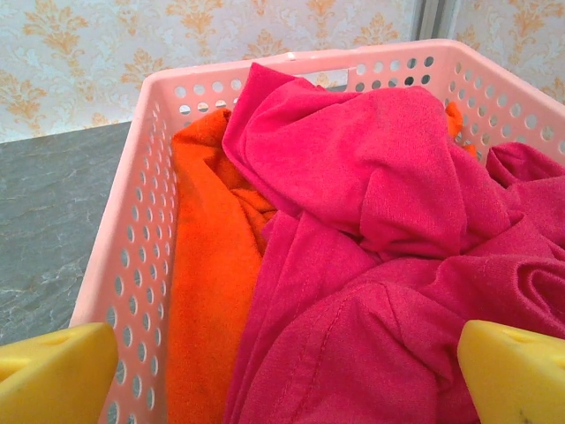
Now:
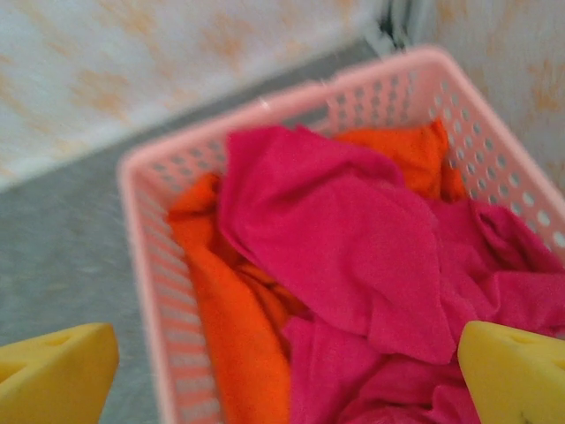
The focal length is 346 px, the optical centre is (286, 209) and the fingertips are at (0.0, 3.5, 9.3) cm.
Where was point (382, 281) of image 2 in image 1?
[384, 149]
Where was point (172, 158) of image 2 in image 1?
[194, 86]
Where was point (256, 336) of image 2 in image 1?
[232, 237]
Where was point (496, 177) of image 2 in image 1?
[512, 131]
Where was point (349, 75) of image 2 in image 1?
[369, 47]
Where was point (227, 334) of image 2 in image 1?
[200, 243]
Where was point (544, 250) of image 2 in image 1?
out of view
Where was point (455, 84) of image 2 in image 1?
[469, 59]
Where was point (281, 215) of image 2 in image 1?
[286, 126]
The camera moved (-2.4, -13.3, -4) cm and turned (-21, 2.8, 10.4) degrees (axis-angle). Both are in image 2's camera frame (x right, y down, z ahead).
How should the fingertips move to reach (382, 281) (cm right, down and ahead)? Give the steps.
Same point in image 1: (384, 149)
Lens distortion: small
Corrected for the turn = (384, 149) rotated by (21, -2.8, -10.4) degrees = (353, -14)
Disparity in y = -14 - 281 = -295 px
Pixels from centre = -14 - 209 = -223 px
Depth = (focal length * move down - pixels from centre * move ahead) / disparity = (346 * (-13.3) - (-223) * (-4)) / (-295) = (-4601.8 - 892) / (-295) = -5493.8 / (-295) = 18.6 cm
Right of the camera = (x - centre x) * depth / focal length = (382 - 286) * 18.6 / 346 = 5.2 cm
Down from the camera = (y - centre y) * depth / focal length = (281 - 209) * 18.6 / 346 = 3.9 cm
From the fingertips = (right, down, depth) - fingertips = (5.2, 3.9, 18.6) - (0.0, 3.5, 9.3) = (5.2, 0.4, 9.3) cm
Would the fingertips close on that exact spot? no
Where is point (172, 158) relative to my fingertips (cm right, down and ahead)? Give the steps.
Same point in image 1: (194, 86)
Lens distortion: small
Corrected for the turn = (194, 86) rotated by (21, -2.8, -10.4) degrees = (113, -63)
Disparity in y = -63 - 158 = -221 px
Pixels from centre = -63 - 209 = -272 px
Depth = (focal length * move down - pixels from centre * move ahead) / disparity = (346 * (-13.3) - (-272) * (-4)) / (-221) = (-4601.8 - 1088) / (-221) = -5689.8 / (-221) = 25.7 cm
Right of the camera = (x - centre x) * depth / focal length = (172 - 286) * 25.7 / 346 = -8.5 cm
Down from the camera = (y - centre y) * depth / focal length = (158 - 209) * 25.7 / 346 = -3.8 cm
From the fingertips = (right, down, depth) - fingertips = (-8.5, -3.8, 25.7) - (0.0, 3.5, 9.3) = (-8.5, -7.3, 16.4) cm
Would the fingertips close on that exact spot? no
